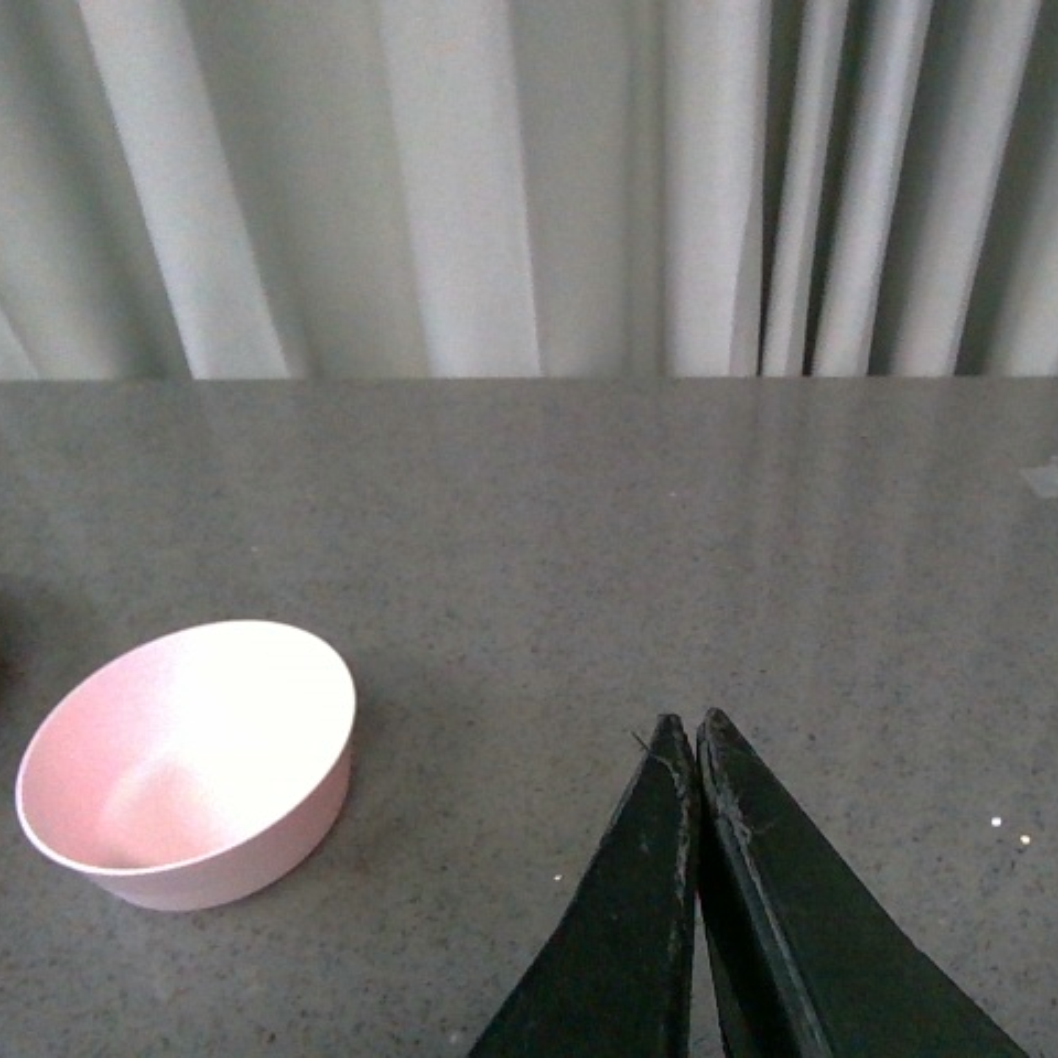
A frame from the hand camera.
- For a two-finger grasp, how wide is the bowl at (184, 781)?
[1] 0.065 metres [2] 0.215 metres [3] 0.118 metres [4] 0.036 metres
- 3
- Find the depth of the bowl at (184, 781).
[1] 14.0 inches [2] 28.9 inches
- 1
